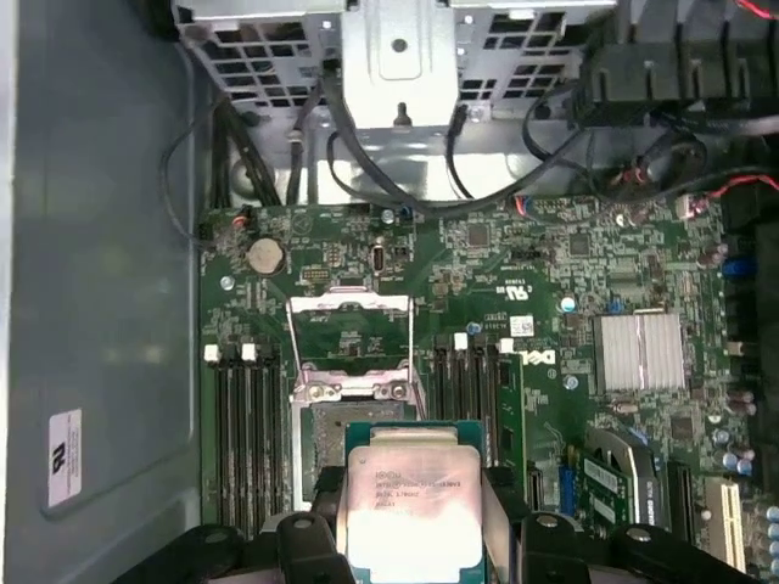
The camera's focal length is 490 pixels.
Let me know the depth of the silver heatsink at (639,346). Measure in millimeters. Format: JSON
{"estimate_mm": 263}
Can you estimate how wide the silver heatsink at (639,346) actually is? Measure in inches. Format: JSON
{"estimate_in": 1.8}
